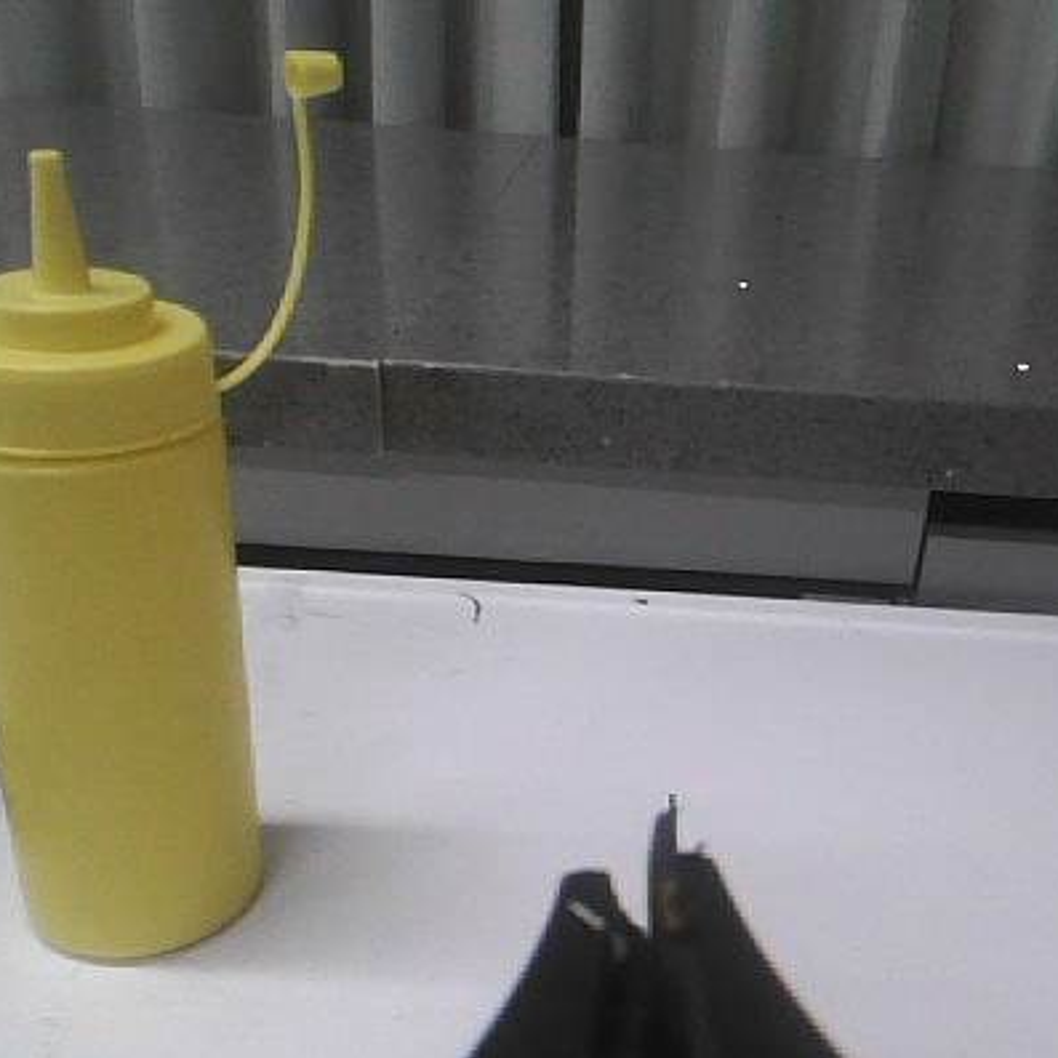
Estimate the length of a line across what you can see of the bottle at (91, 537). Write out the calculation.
True size ≈ 20.1 cm
Edges: (45, 154), (142, 956)
Apparent size = √((142 - 45)² + (956 - 154)²) = 808 px
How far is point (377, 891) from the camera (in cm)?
38.7
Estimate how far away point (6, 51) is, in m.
1.07
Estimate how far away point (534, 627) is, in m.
0.53
